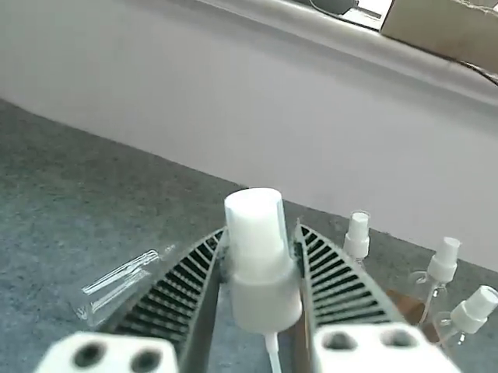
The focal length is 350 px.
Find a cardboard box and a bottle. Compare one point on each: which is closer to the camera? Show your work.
Cardboard box: at (454, 29), depth ≈ 37.9 cm
Bottle: at (356, 240), depth ≈ 31.7 cm
Depths: 31.7 < 37.9
Closer to the camera: bottle
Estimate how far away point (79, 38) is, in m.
0.473
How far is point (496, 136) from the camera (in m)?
0.446
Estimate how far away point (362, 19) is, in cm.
42.4
